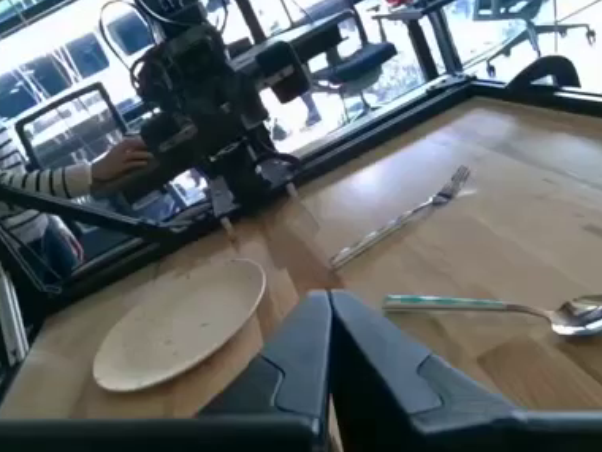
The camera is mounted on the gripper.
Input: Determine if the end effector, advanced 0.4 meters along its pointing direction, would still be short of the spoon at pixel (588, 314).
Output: no
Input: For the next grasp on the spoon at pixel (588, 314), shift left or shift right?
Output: right
